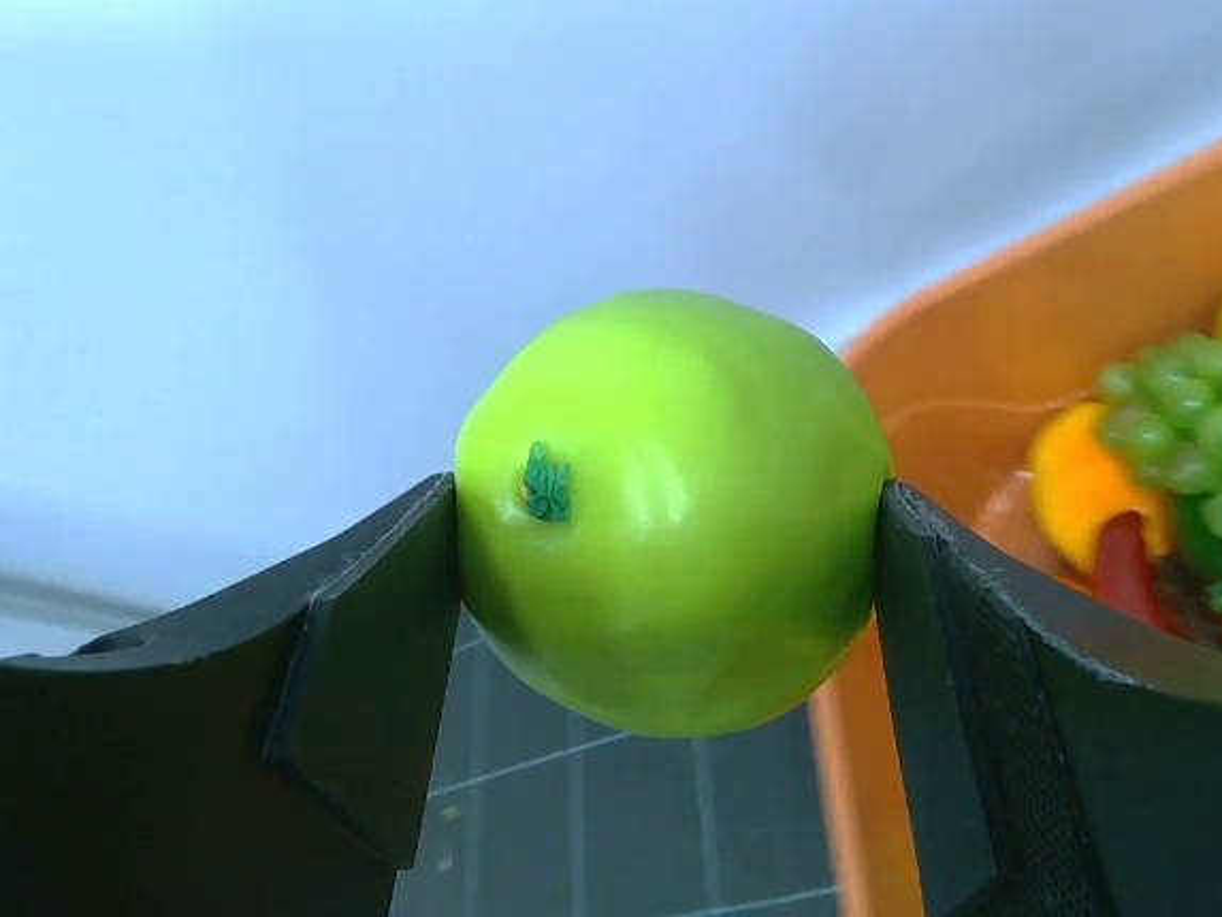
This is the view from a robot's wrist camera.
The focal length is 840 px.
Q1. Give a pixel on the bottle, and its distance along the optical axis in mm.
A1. No bottle visible

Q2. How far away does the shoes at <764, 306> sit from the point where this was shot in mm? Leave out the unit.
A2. No shoes visible

